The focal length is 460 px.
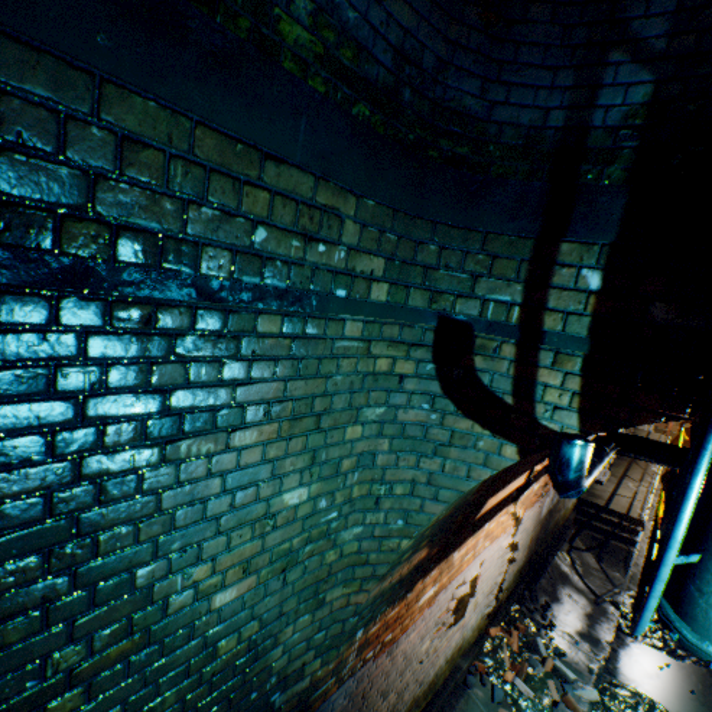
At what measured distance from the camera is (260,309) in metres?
1.78

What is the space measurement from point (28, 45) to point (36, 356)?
717 mm

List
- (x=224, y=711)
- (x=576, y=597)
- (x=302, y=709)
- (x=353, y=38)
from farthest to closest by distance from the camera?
(x=576, y=597) > (x=302, y=709) > (x=224, y=711) > (x=353, y=38)

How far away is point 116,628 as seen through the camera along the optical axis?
1.53m

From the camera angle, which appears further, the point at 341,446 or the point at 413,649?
the point at 413,649

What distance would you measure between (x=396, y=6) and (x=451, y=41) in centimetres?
41

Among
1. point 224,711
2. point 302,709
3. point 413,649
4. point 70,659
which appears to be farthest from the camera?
point 413,649

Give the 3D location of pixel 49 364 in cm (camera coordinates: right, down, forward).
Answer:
(-82, 3, 121)

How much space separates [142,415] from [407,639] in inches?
141

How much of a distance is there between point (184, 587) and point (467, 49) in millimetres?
2766

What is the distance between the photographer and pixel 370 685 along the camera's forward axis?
3499 millimetres

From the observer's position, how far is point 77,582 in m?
1.38

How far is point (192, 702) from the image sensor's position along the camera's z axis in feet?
6.32

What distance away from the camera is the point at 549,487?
778 cm

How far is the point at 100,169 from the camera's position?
1.22 m

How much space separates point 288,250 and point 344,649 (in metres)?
2.56

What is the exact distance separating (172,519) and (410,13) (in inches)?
91.7

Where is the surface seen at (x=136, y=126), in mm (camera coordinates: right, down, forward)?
(-603, -625, 1277)

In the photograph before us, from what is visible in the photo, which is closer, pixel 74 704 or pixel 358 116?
pixel 74 704

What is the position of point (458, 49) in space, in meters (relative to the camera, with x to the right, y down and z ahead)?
(0.49, -1.48, 2.36)

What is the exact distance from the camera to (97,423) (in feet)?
4.40

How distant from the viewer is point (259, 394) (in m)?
1.87

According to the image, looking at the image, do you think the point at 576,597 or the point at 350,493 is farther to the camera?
the point at 576,597
